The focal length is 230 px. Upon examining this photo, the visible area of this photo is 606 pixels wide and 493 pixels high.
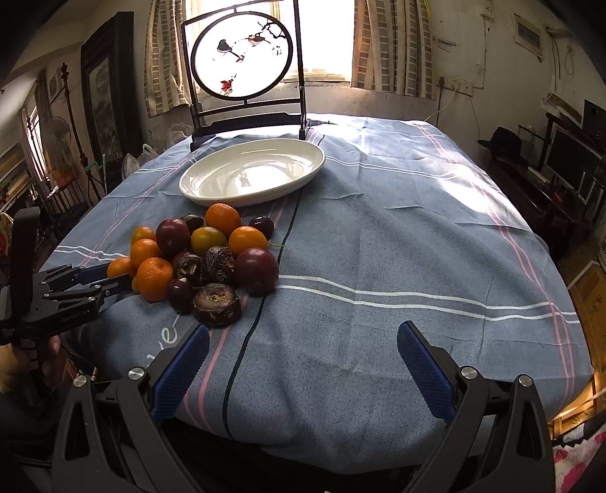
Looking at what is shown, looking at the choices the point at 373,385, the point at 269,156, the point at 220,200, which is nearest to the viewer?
the point at 373,385

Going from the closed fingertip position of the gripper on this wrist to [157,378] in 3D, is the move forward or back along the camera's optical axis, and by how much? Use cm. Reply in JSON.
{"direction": "back", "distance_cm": 6.6}

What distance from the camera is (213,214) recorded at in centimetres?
25.1

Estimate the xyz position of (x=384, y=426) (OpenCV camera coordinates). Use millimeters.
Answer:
(51, 107, 115)

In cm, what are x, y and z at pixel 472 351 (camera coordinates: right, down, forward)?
(13.5, 7.5, 14.0)

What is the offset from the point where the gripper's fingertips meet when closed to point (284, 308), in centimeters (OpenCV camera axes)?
(-1.8, 0.5, 6.0)

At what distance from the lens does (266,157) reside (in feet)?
1.447

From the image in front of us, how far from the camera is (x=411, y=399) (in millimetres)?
124

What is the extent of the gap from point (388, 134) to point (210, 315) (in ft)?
2.191

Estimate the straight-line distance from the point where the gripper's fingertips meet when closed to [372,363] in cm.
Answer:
6.3

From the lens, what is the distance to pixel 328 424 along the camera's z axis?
0.391ft

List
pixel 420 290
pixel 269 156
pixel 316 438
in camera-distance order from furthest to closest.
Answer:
1. pixel 269 156
2. pixel 420 290
3. pixel 316 438

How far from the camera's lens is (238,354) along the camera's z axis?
6.13 inches

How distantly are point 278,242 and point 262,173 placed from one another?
19.4 centimetres

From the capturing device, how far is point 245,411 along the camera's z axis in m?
0.128

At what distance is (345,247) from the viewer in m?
0.250

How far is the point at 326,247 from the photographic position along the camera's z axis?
0.253m

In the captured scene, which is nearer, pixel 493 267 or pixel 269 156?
pixel 493 267

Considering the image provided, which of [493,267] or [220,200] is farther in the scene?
[220,200]

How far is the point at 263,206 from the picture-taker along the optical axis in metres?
0.323

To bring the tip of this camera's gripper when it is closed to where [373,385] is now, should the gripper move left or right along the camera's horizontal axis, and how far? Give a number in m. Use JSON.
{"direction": "right", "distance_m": 0.045}

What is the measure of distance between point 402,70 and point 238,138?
2.893 feet

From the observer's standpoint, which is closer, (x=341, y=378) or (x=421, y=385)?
(x=421, y=385)

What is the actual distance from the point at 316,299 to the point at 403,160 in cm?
39.3

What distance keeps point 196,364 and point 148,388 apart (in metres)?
0.035

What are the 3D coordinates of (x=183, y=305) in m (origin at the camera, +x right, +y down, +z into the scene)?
(-0.104, 0.041, 0.179)

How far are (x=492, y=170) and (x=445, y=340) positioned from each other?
4.849ft
